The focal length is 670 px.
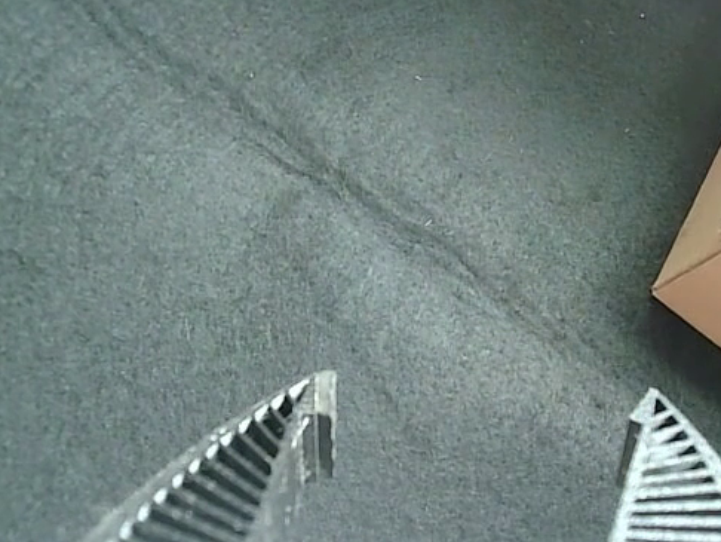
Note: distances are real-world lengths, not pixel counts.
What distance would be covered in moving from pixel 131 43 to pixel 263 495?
15.5 centimetres

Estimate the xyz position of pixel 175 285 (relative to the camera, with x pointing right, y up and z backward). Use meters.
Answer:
(-0.048, -0.004, -0.177)

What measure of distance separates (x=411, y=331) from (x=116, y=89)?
108 millimetres

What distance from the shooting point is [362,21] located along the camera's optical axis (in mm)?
236

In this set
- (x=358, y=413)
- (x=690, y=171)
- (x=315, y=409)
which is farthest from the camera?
(x=690, y=171)

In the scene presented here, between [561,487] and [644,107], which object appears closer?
[561,487]

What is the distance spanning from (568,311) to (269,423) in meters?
0.129

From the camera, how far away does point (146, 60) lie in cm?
20.3

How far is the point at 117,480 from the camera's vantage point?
0.154m

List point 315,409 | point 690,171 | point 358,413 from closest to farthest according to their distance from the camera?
point 315,409 → point 358,413 → point 690,171

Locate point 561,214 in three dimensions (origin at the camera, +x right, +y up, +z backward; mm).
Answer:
(68, 19, -227)

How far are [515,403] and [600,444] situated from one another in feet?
0.093

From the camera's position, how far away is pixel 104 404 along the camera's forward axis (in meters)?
0.160

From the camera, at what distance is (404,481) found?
0.174m

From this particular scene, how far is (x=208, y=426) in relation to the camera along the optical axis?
0.541ft

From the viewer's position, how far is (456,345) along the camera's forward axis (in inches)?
7.66

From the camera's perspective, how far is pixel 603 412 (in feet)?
0.655

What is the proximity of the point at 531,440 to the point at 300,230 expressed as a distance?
0.089 meters

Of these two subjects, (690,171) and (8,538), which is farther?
(690,171)

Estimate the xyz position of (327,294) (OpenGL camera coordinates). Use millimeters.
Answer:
(-9, -7, -189)

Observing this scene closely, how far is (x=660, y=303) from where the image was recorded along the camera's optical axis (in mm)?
224

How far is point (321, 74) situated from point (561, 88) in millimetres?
94
